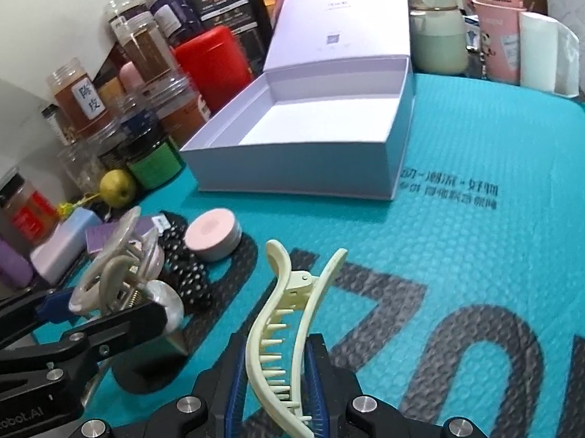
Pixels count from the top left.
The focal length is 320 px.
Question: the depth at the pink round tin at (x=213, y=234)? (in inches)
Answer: 10.7 in

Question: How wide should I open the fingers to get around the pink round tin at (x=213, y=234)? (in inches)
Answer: 1.9 in

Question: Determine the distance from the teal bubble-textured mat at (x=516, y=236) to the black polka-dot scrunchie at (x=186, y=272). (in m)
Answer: 0.264 m

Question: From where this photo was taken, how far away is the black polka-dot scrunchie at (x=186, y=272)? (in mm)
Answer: 253 mm

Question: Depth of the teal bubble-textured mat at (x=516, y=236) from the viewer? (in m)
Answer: 0.192 m

